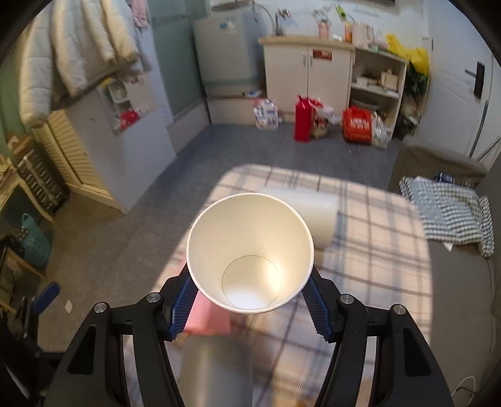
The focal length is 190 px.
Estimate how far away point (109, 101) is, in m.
0.710
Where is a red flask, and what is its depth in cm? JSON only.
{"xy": [303, 108], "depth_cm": 116.0}
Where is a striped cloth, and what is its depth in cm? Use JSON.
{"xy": [376, 259], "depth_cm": 22.5}
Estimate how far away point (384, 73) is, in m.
1.008
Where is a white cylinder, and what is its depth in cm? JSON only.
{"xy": [251, 252], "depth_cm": 13.2}
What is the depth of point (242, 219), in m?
0.118
